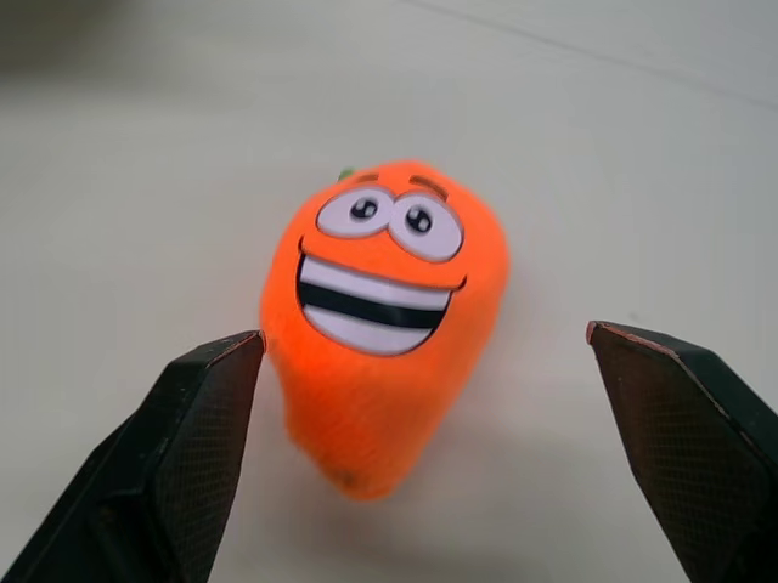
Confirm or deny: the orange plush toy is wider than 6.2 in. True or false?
false

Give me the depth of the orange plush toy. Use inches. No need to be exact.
The orange plush toy sits about 5 in away.

